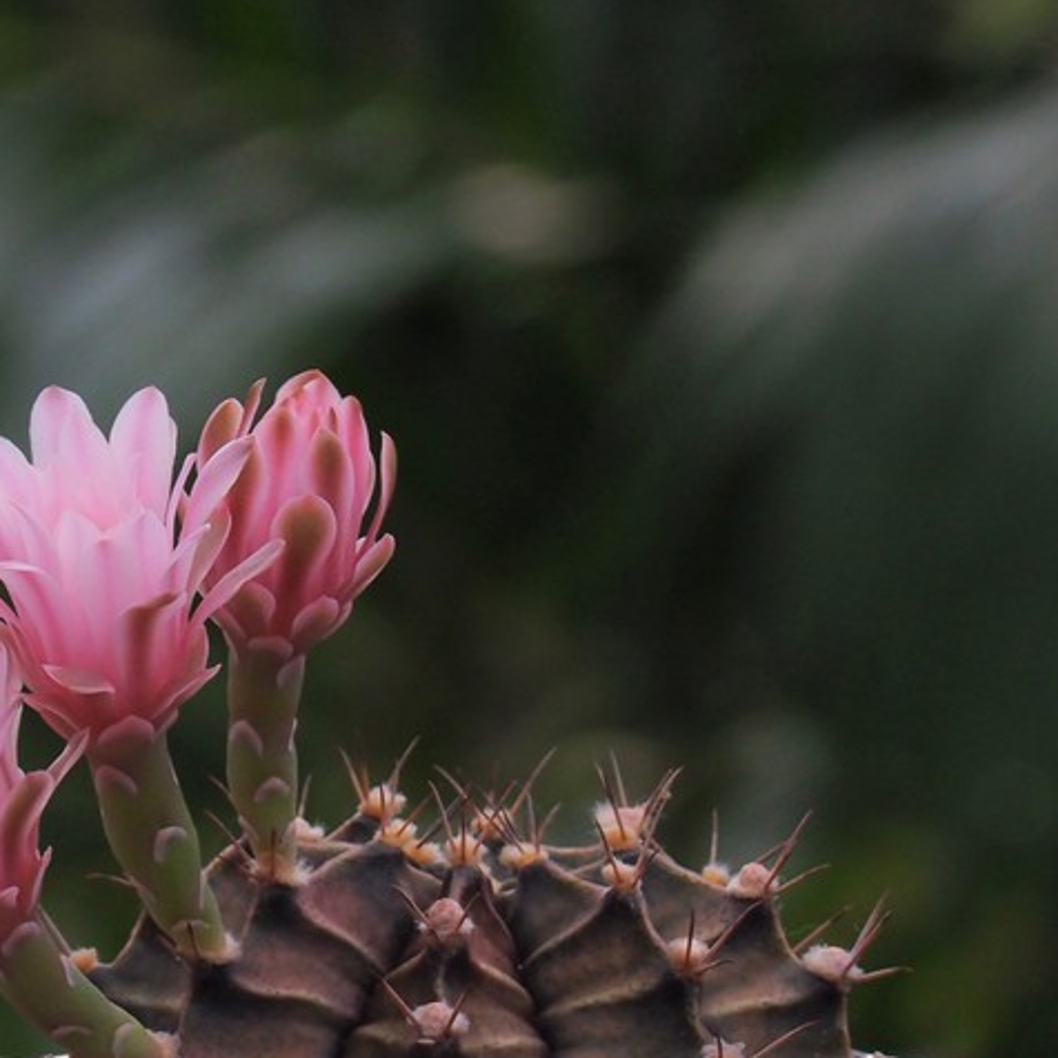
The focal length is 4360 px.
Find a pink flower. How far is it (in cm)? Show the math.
Pixel: (87, 567)
Endpoints: (43, 394), (132, 745)
Size in pixels = √((132 − 43)² + (745 − 394)²) = 362 px
Physical size ≈ 2.6 cm
Distance = focal length × physical size / size in pixels = 4360 × 2.6 / 362 = 31.3 cm
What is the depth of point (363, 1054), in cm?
31.3
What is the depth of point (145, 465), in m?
0.315
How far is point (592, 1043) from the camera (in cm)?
31.7
